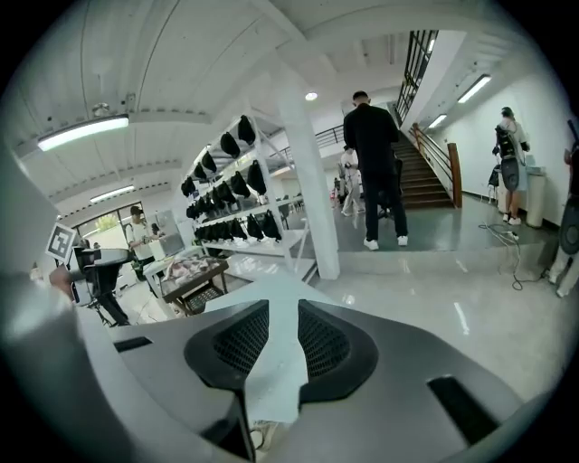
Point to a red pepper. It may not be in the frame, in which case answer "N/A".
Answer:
N/A
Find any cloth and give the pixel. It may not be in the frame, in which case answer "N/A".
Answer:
(188,269)
